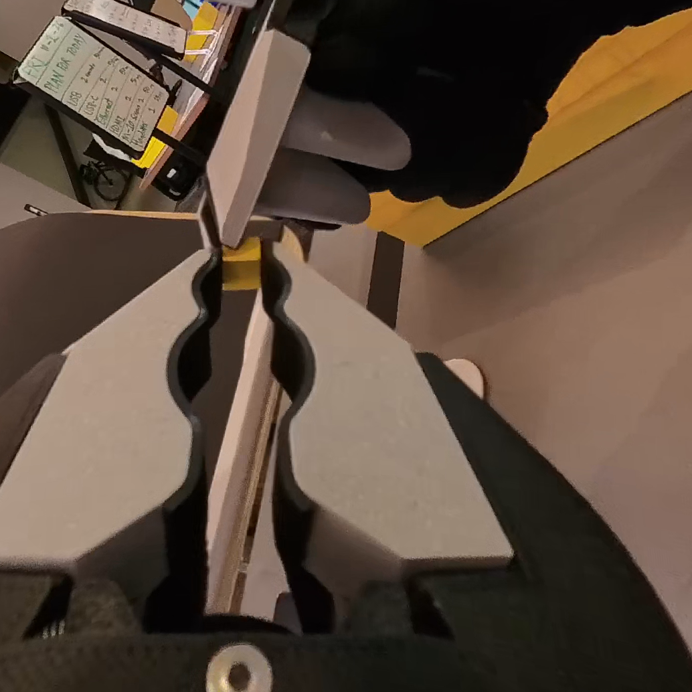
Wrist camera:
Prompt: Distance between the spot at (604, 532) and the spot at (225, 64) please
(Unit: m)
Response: It comes to 2.812m.

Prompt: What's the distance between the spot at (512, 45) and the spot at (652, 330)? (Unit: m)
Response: 0.211m or so.

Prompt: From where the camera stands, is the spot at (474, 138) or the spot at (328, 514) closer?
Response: That would be the spot at (328, 514).

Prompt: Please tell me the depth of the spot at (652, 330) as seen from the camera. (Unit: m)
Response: Close to 0.353m.

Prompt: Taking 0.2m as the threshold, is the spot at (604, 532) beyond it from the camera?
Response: no

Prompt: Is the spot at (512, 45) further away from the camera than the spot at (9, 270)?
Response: no

